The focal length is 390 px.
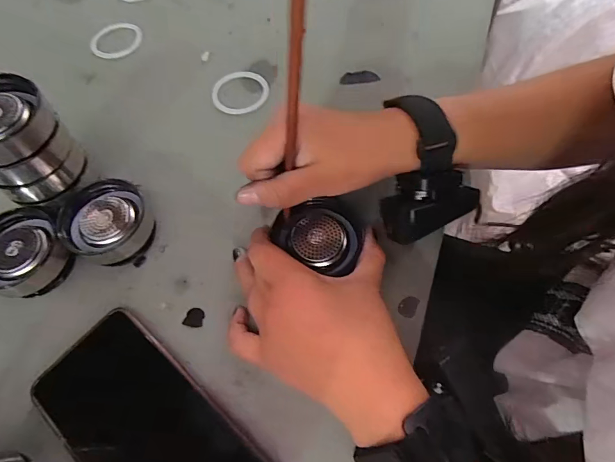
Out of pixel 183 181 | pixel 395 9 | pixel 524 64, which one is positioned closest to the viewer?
pixel 183 181

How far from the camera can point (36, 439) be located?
9.88 inches

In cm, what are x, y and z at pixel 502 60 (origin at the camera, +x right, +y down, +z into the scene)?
(27.1, -23.7, 55.0)

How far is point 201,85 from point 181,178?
0.12m

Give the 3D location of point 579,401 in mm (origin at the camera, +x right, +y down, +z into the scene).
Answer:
(166, 104, 240)

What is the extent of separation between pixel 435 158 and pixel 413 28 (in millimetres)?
232

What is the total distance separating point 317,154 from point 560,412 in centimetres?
21.9

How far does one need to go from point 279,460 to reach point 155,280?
154 mm

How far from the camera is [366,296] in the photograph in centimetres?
24.2

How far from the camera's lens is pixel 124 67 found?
0.42m

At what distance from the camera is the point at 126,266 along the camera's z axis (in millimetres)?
305

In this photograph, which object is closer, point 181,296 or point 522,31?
point 181,296

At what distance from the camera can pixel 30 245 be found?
0.29 meters

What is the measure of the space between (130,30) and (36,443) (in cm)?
40.4

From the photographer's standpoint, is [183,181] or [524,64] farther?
[524,64]

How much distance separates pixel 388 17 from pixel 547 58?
240 mm

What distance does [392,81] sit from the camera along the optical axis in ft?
1.26

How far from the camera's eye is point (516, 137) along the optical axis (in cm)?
27.5

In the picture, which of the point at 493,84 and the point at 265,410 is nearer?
the point at 265,410

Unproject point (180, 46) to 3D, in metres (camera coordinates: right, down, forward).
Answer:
(-0.140, -0.202, 0.433)

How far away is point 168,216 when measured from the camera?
32.6 centimetres

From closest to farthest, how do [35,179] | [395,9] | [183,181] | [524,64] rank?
[35,179], [183,181], [395,9], [524,64]

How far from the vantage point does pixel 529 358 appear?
0.930ft
